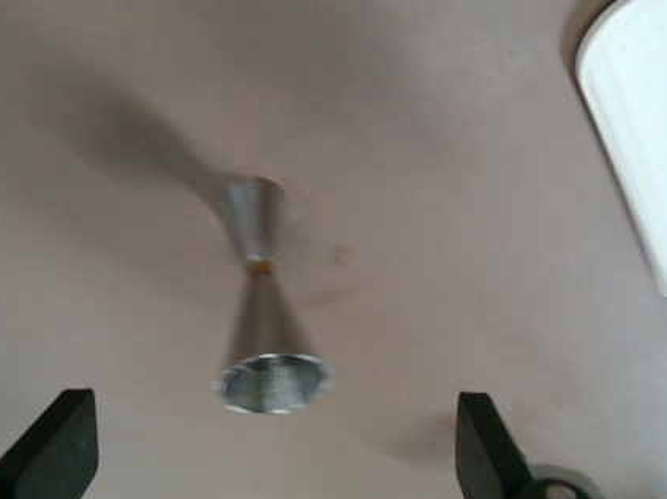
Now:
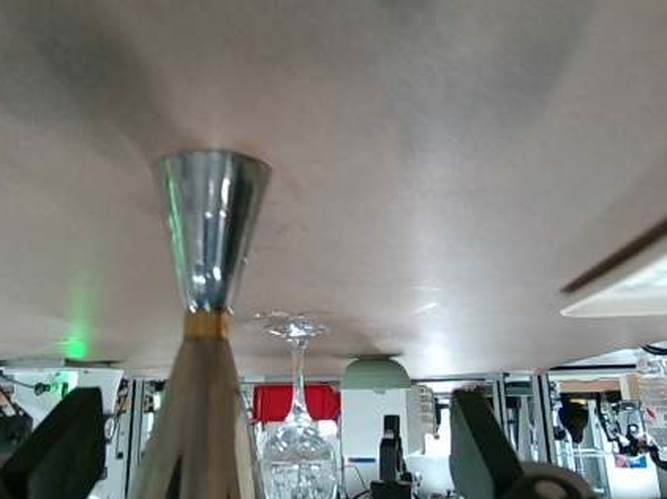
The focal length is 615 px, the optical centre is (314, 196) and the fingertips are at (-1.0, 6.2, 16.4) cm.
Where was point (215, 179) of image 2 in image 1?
[244, 190]
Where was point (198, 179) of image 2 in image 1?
[235, 198]
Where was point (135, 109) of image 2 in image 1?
[178, 157]
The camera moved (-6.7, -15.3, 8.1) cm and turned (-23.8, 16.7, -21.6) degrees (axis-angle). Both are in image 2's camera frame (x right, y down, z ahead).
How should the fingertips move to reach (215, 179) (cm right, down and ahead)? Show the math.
Same point in image 1: (244, 190)
Lens distortion: small
Without the rotation = (244, 190) rotated by (23.8, -16.7, 21.6) degrees = (97, -161)
Shift in y = -161 - 179 = -340 px
Pixels from centre = -161 - 196 = -357 px
Depth = (focal length · move down - pixels from centre · move ahead) / shift = (615 · (-15.3) - (-357) · 8.1) / (-340) = (-9409.5 - (-2891.7)) / (-340) = -6517.8 / (-340) = 19.2 cm
Right of the camera = (x - centre x) · depth / focal length = (215 - 314) · 19.2 / 615 = -3.1 cm
Down from the camera = (y - centre y) · depth / focal length = (179 - 196) · 19.2 / 615 = -0.5 cm
From the fingertips = (right, down, depth) - fingertips = (-3.1, -0.5, 19.2) - (-1.0, 6.2, 16.4) = (-2.1, -6.7, 2.8) cm
If I closed now, would that point be between the fingertips? no
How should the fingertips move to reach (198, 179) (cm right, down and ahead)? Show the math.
Same point in image 1: (235, 198)
Lens distortion: small
Without the rotation = (235, 198) rotated by (23.8, -16.7, 21.6) degrees = (83, -156)
Shift in y = -156 - 179 = -335 px
Pixels from centre = -156 - 196 = -352 px
Depth = (focal length · move down - pixels from centre · move ahead) / shift = (615 · (-15.3) - (-352) · 8.1) / (-335) = (-9409.5 - (-2851.2)) / (-335) = -6558.3 / (-335) = 19.6 cm
Right of the camera = (x - centre x) · depth / focal length = (198 - 314) · 19.6 / 615 = -3.7 cm
Down from the camera = (y - centre y) · depth / focal length = (179 - 196) · 19.6 / 615 = -0.5 cm
From the fingertips = (right, down, depth) - fingertips = (-3.7, -0.5, 19.6) - (-1.0, 6.2, 16.4) = (-2.7, -6.7, 3.2) cm
If I closed now, would that point be between the fingertips? no
